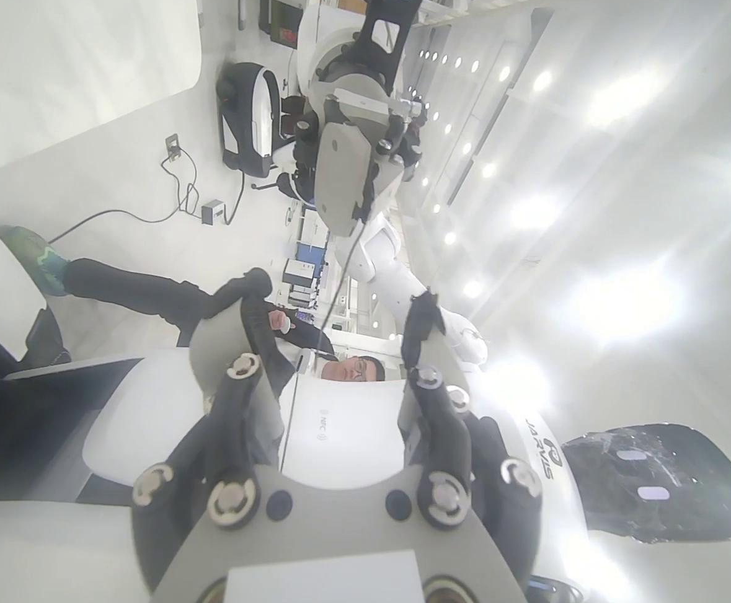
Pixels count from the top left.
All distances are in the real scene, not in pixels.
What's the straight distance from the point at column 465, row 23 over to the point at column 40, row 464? About 818.5 centimeters.
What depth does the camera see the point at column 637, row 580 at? About 259.8 centimeters.
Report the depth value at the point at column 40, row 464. About 41.0 centimeters.
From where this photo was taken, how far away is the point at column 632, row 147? About 391.0 centimeters.
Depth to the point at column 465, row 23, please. About 573.3 centimeters.
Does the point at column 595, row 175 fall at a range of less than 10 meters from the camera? Yes.
